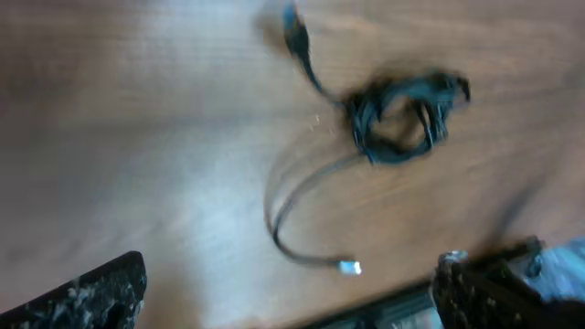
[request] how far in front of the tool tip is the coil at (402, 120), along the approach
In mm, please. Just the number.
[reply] 228
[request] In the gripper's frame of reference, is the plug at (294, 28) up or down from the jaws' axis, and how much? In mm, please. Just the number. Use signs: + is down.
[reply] -67
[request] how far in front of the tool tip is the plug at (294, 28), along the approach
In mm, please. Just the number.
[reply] 161
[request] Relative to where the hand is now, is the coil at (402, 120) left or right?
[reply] right
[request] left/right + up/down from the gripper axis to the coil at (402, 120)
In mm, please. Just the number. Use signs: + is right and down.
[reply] [114, 22]
